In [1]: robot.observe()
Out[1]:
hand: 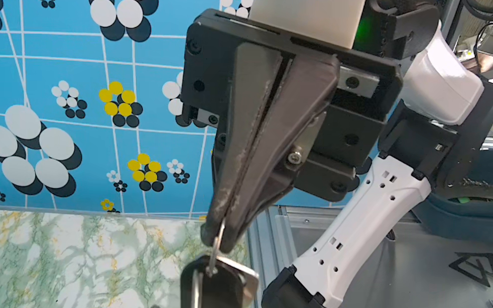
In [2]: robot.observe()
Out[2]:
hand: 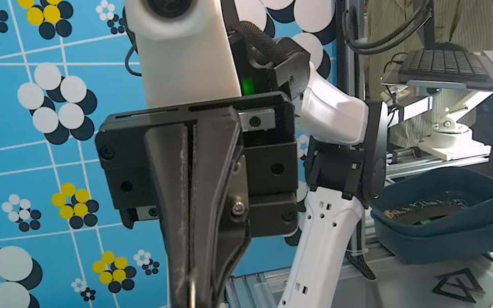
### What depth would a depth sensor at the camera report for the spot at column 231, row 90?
The camera is 17.6 centimeters from the spot at column 231, row 90.

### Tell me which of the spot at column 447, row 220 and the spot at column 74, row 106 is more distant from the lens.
The farther one is the spot at column 447, row 220.

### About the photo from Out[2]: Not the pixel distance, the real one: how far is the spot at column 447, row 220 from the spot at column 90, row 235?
approx 72.4 centimeters

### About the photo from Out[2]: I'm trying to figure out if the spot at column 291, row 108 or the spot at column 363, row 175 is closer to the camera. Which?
That's the spot at column 291, row 108.

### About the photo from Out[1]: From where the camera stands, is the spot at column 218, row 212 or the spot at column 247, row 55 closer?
The spot at column 218, row 212.

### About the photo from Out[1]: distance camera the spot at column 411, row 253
Around 74.0 centimeters.

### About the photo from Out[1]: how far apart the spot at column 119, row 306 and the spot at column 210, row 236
Roughly 49.2 centimeters in a straight line.

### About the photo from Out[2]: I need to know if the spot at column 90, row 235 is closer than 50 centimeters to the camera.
No

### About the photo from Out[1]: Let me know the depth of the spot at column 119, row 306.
The spot at column 119, row 306 sits about 53.4 centimeters away.

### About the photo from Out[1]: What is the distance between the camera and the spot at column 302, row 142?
It's roughly 15.4 centimeters from the lens.

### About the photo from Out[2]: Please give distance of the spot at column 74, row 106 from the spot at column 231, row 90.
About 52.1 centimeters apart.

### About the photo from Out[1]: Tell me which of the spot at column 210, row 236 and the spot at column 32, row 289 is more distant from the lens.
The spot at column 32, row 289 is deeper.

